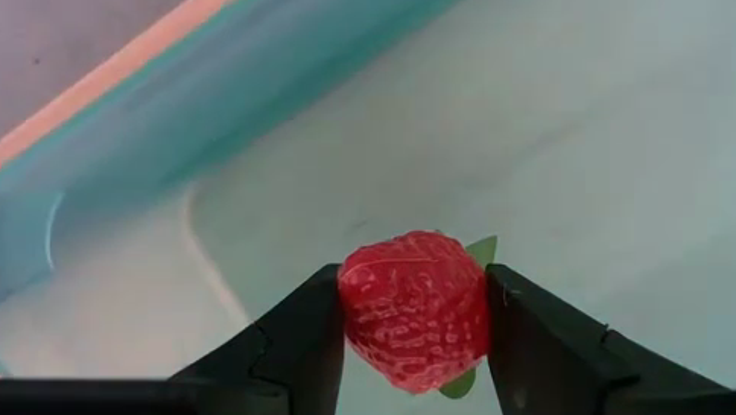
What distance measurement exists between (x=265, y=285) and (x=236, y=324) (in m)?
0.02

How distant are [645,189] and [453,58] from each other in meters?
0.06

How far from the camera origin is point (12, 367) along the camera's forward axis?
0.15 m

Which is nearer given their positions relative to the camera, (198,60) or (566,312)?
(566,312)

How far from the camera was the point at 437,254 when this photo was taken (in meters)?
0.10

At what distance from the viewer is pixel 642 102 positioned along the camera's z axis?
132 millimetres

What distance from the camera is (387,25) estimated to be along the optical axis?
13.1 centimetres

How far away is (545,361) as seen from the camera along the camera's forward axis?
75 mm

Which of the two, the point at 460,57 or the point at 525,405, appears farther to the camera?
the point at 460,57

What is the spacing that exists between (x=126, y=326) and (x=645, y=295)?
15.4 centimetres

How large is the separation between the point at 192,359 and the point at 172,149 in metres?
0.07

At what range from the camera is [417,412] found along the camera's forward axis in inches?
5.84

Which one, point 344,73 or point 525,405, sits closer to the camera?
point 525,405

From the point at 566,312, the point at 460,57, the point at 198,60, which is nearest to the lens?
the point at 566,312

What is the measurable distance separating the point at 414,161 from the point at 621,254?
2.52 inches

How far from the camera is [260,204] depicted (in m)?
0.14

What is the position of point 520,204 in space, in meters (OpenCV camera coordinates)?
(0.043, -0.001, 0.138)

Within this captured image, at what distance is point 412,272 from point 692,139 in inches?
3.74

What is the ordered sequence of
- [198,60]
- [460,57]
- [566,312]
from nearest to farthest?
[566,312] → [198,60] → [460,57]

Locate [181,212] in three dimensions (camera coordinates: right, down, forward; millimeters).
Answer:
(-55, 1, 144)

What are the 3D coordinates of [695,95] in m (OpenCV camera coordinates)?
(0.088, -0.030, 0.131)

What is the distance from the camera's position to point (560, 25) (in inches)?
5.13

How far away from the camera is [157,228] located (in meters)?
0.15
